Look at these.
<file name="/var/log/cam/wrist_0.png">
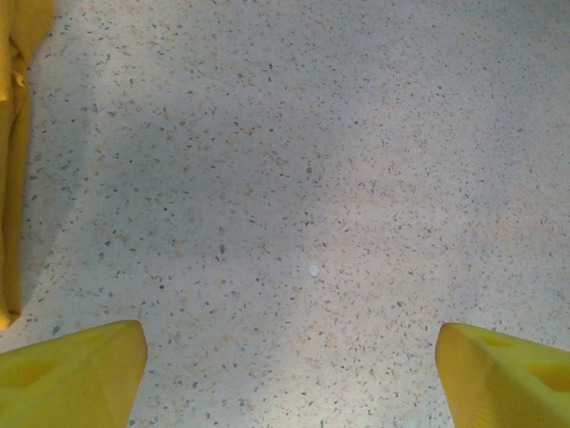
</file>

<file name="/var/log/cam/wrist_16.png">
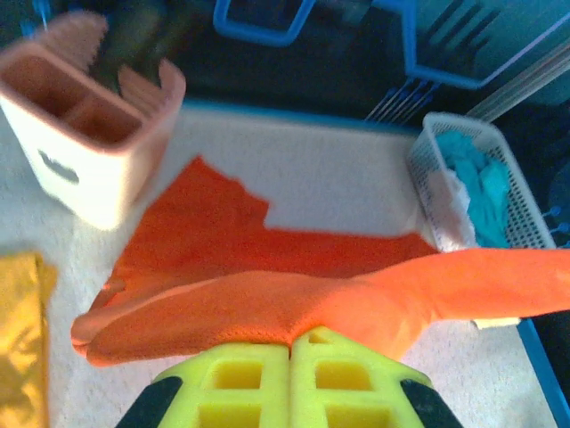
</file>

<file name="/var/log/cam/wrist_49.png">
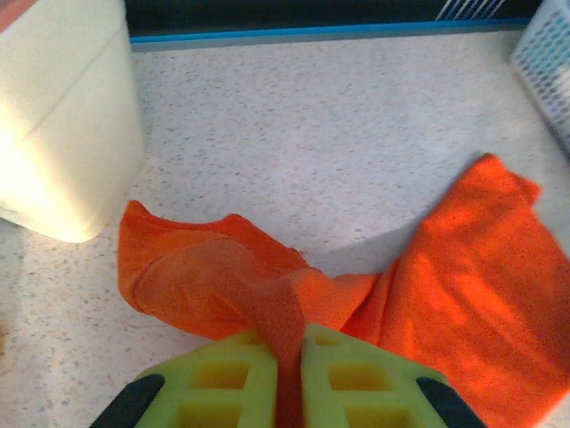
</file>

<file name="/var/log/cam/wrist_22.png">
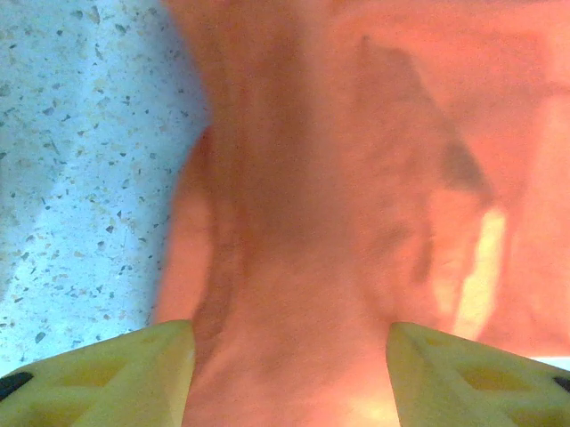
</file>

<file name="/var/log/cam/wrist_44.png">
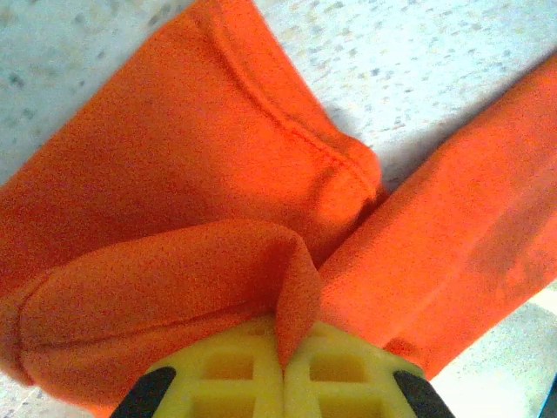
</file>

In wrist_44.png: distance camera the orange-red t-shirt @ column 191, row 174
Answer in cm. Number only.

10.5

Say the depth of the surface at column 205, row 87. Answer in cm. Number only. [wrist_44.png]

10.2

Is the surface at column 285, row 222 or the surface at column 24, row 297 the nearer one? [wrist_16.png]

surface at column 24, row 297

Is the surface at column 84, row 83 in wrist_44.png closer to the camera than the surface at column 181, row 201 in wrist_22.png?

Yes.

